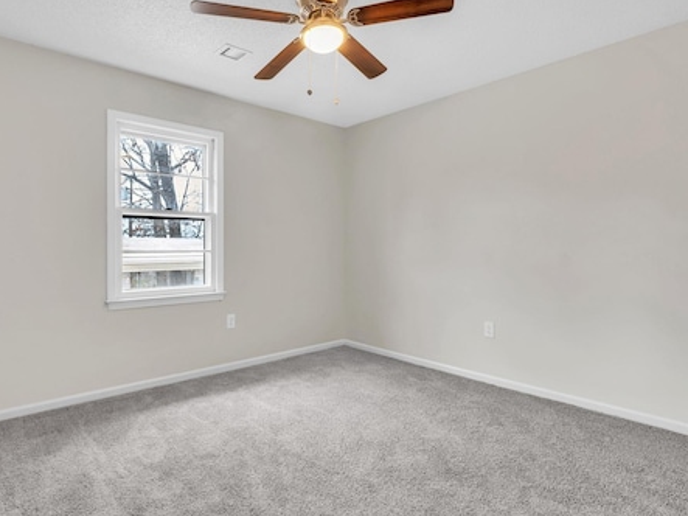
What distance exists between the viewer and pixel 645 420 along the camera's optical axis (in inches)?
105

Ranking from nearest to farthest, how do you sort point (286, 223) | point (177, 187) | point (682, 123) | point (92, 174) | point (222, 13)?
point (222, 13) → point (682, 123) → point (92, 174) → point (177, 187) → point (286, 223)

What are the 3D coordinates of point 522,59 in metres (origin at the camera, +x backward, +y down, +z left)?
(-3.04, -1.40, -1.26)

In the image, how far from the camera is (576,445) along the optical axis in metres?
2.39

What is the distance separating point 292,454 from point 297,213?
258cm

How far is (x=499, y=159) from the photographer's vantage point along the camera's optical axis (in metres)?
3.41

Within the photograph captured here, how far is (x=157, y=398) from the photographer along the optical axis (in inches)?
122

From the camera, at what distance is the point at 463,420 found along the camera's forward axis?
2734 millimetres

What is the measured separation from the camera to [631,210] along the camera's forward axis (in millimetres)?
2737

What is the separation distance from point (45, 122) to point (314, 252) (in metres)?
2.52

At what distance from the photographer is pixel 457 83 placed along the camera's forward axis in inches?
137

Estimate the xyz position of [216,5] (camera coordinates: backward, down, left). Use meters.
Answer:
(-1.90, -1.12, 0.57)

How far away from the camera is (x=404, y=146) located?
414 centimetres

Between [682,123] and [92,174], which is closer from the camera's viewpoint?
[682,123]

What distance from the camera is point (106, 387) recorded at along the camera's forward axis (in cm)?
312

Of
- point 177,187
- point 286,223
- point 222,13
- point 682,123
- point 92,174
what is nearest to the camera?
point 222,13

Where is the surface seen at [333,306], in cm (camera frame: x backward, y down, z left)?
(-469, 54, 12)

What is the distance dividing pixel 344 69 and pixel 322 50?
1.25 meters

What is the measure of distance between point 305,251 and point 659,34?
10.5ft

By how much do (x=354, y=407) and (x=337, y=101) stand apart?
2624mm

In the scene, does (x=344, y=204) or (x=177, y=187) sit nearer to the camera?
(x=177, y=187)

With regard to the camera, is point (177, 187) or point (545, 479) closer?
point (545, 479)

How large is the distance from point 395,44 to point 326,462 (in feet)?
8.41
